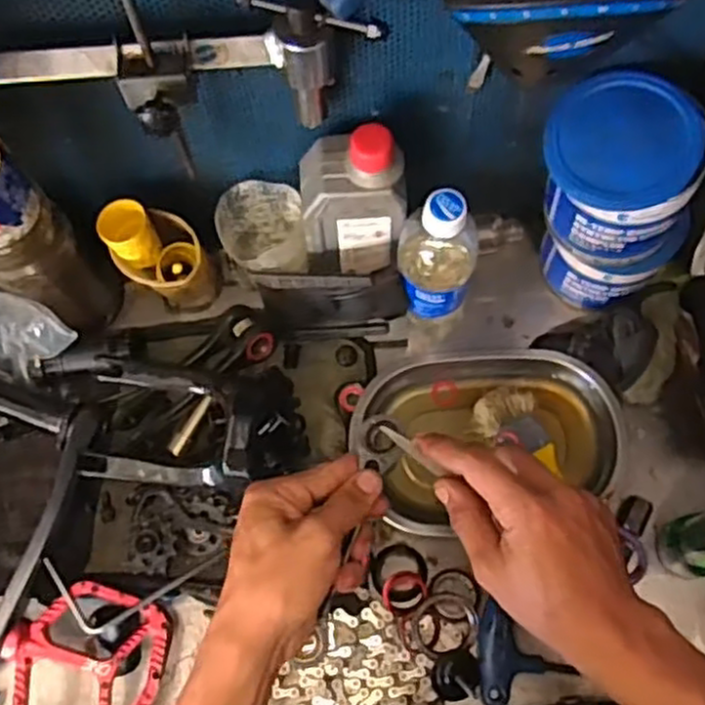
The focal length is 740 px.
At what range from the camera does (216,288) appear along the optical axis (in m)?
0.690

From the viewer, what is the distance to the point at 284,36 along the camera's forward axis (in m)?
0.467

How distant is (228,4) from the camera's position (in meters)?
0.463

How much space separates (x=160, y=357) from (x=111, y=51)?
27.9 centimetres

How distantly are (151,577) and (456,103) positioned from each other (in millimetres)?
430

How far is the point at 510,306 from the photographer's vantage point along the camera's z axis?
669 millimetres

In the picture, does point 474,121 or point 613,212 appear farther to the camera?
point 474,121

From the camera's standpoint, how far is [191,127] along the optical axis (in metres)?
0.551

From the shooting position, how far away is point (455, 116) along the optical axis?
56.8 cm

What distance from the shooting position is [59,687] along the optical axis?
1.922 feet

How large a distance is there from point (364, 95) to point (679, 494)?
400 mm

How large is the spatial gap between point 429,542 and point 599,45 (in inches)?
14.84

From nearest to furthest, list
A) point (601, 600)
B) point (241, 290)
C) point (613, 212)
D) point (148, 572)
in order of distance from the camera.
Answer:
point (601, 600)
point (613, 212)
point (148, 572)
point (241, 290)

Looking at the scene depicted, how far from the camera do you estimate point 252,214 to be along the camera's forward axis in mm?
646

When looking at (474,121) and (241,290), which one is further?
(241,290)

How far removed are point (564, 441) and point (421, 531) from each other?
14.3 centimetres

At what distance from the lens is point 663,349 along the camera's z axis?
0.581 meters

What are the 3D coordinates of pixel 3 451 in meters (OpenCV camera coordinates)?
(-0.301, 0.087, 0.638)

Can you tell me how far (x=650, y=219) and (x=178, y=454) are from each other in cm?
40.5

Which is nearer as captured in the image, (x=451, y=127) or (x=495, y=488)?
(x=495, y=488)

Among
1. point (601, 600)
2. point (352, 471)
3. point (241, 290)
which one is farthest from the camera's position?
point (241, 290)

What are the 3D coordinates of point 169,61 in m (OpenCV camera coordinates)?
(-0.110, -0.175, 0.462)

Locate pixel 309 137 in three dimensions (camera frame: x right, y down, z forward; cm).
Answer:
(-3.3, -16.5, 58.6)
